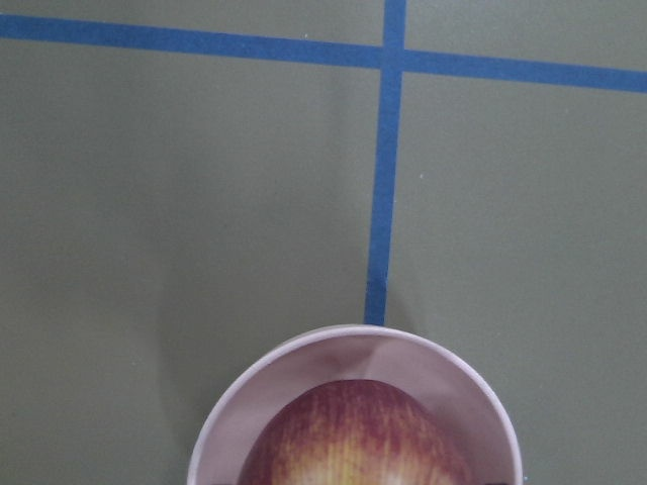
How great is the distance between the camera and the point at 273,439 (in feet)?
0.549

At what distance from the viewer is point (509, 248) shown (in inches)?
8.88

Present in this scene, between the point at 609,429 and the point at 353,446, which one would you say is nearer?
the point at 353,446

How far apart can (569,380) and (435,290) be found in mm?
83

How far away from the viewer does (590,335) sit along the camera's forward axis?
0.232 meters

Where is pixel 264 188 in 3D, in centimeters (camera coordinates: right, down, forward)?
(-2.7, -2.6, 21.6)

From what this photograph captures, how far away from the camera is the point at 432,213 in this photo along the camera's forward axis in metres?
0.222

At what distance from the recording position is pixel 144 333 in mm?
217

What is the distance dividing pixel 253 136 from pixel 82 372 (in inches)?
5.28

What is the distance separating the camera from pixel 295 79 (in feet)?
0.698

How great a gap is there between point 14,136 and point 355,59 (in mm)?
156

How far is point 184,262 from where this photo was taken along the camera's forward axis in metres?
0.216

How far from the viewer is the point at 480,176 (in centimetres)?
22.2

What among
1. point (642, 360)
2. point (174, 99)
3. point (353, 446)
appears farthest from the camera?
point (642, 360)

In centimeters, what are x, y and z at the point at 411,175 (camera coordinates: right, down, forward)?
(4.1, -3.2, 22.0)

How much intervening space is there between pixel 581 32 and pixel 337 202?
0.459ft

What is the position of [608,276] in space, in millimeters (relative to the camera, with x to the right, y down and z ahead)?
(140, 16, 230)

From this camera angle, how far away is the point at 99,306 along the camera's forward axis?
215 mm

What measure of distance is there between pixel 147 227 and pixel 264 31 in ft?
0.338

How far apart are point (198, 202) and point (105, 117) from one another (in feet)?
0.181

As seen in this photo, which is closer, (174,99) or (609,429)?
(174,99)

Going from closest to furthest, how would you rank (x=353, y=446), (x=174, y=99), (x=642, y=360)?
(x=353, y=446) → (x=174, y=99) → (x=642, y=360)
